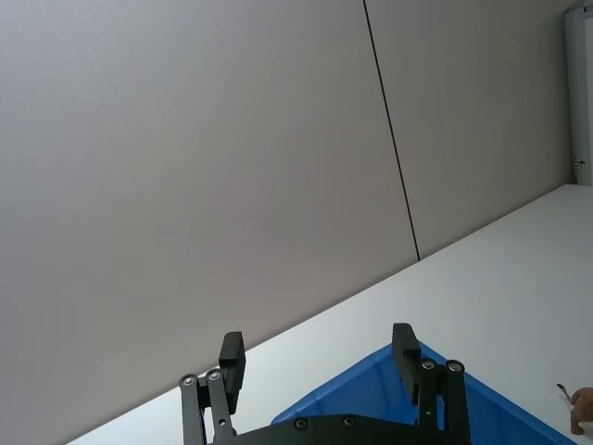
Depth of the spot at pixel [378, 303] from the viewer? 59.6 centimetres
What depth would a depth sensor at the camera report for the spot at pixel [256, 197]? 56.1 centimetres
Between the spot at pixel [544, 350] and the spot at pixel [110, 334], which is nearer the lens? The spot at pixel [544, 350]
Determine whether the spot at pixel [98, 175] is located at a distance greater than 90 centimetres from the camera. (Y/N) N
